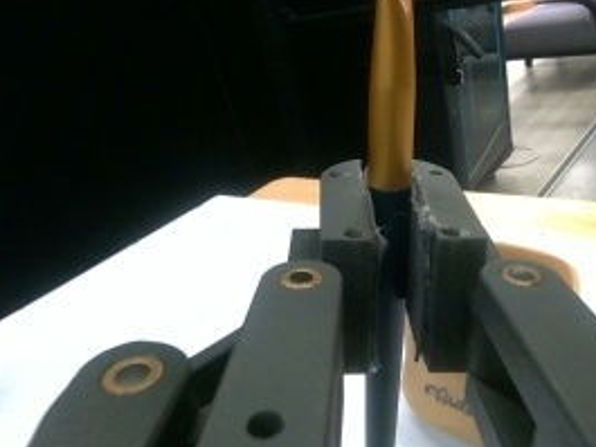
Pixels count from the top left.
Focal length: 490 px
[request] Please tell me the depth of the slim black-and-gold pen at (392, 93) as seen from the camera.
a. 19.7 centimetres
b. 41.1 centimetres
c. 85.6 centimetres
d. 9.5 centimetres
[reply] d
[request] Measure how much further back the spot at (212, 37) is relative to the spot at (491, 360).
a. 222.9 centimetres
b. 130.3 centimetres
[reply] b
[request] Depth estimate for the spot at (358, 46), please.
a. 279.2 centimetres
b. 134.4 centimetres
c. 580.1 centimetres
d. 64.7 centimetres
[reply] b
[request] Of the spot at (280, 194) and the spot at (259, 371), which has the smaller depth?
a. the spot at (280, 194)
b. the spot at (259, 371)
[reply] b
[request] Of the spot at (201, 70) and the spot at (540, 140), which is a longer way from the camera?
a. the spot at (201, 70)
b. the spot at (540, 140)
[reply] b
